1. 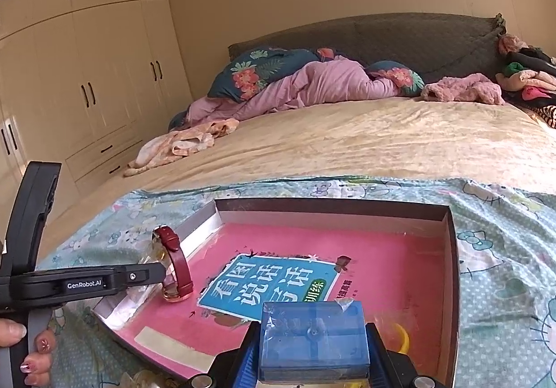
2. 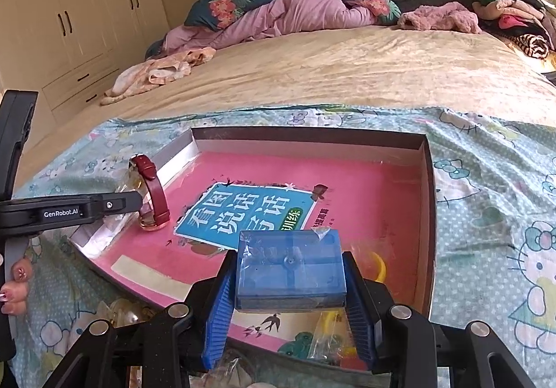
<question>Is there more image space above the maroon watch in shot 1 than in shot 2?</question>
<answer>yes</answer>
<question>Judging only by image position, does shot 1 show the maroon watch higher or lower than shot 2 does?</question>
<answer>lower</answer>
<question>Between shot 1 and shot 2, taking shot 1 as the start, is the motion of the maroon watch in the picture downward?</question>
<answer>no</answer>
